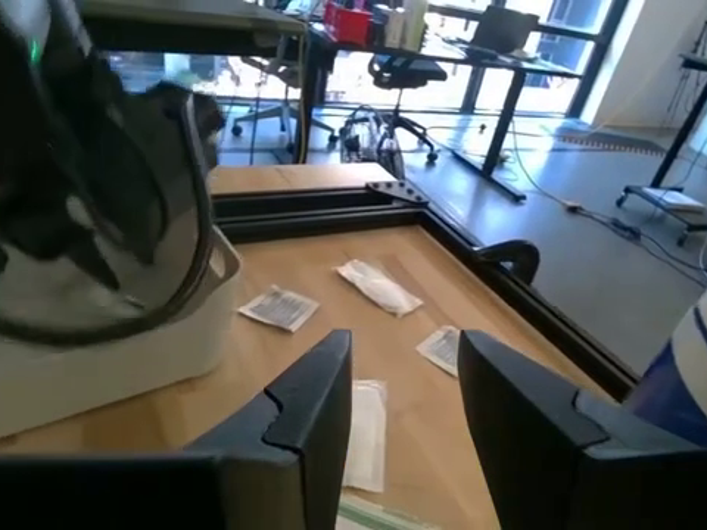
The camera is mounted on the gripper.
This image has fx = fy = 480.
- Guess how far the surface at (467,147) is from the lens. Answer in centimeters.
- About 363.5 cm.
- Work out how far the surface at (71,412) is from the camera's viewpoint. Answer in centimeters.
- About 28.7 cm.
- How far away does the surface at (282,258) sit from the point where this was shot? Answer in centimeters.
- About 48.1 cm.
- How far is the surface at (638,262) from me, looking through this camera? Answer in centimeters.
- About 265.5 cm.
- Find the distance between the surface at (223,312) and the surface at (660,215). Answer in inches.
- About 148.3 in.
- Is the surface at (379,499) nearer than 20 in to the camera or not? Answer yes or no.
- Yes.
